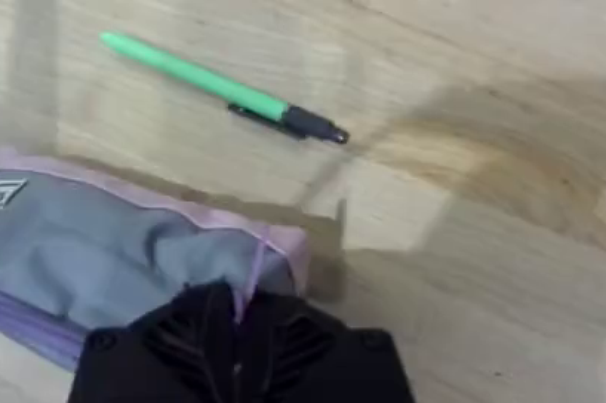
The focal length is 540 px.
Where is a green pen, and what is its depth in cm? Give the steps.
Location: (252, 104)
Edge pixels: (103, 42), (344, 142)
Span in pixels = √((344 - 103)² + (142 - 42)²) = 261 px
Actual span ≈ 14.3 cm
Distance = focal length · actual span / span in pixels = 540 · 14.3 / 261 = 29.6 cm
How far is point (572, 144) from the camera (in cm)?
24.0
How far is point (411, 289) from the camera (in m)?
0.274
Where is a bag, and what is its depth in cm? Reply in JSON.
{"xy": [68, 249], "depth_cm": 23.9}
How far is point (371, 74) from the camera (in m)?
0.262
